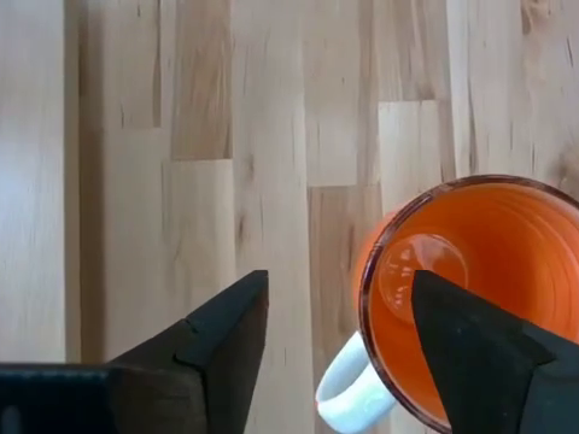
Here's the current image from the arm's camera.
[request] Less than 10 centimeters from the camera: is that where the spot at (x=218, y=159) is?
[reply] no
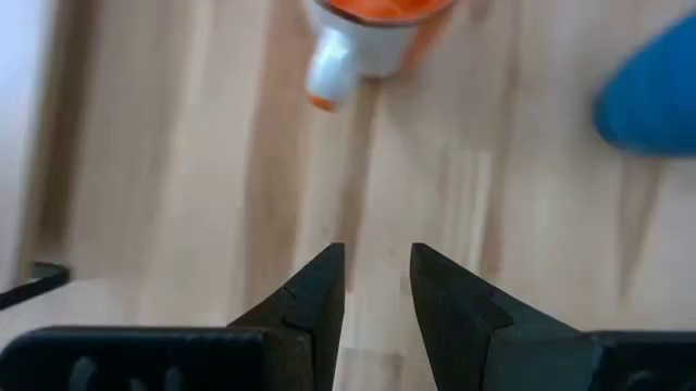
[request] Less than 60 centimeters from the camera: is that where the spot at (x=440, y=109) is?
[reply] yes
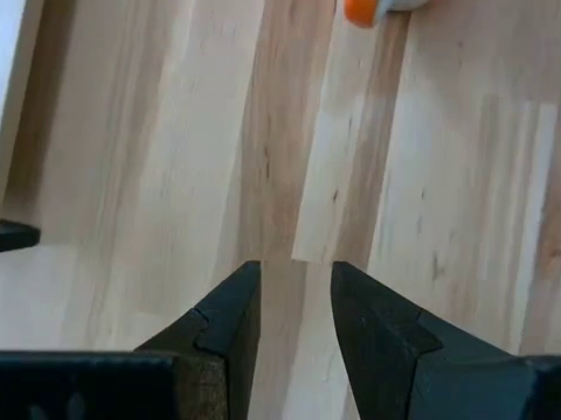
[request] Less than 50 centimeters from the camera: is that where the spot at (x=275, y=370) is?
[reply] yes
